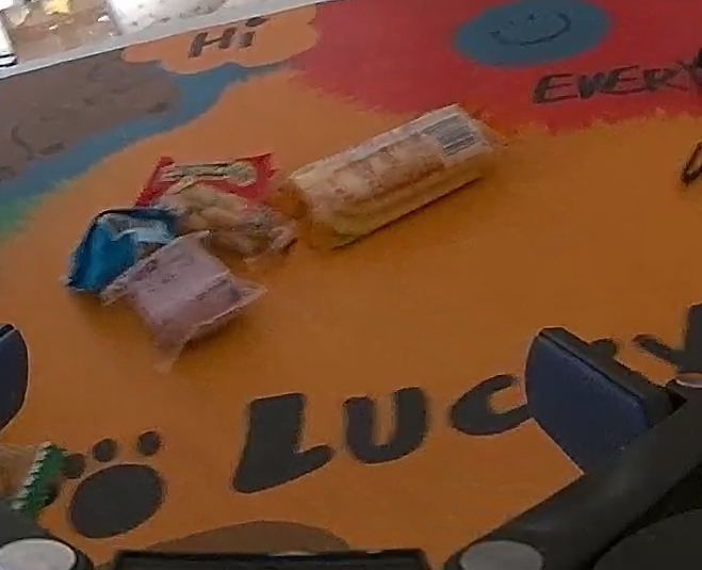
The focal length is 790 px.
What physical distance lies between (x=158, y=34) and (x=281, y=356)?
386 mm

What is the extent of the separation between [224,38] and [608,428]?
0.51 meters

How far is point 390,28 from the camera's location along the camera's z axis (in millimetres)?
503

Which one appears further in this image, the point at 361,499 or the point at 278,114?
the point at 278,114

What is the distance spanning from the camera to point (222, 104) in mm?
478

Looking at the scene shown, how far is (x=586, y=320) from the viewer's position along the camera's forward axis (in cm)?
28.4

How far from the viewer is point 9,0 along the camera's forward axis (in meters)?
1.80

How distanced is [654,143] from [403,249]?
128 millimetres

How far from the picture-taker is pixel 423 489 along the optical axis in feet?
0.82

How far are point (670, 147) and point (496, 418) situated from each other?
16.3cm

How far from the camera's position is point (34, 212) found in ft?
1.42

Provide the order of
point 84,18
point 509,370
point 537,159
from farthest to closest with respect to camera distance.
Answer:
point 84,18, point 537,159, point 509,370

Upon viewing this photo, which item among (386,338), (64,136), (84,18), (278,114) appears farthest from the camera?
(84,18)

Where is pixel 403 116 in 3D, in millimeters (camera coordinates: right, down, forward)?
(28, -89, 416)

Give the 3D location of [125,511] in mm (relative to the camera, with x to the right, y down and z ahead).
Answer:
(-77, 82, 266)

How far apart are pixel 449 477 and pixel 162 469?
0.334 feet

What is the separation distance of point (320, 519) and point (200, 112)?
0.994ft

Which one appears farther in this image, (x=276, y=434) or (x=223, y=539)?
(x=276, y=434)

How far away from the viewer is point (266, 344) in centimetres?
31.5

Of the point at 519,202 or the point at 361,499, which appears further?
the point at 519,202

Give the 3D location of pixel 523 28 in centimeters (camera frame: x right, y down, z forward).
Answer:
(10.8, -15.3, 46.0)

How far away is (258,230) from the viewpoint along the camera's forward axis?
34.6cm

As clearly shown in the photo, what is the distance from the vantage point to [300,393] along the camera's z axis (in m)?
0.29
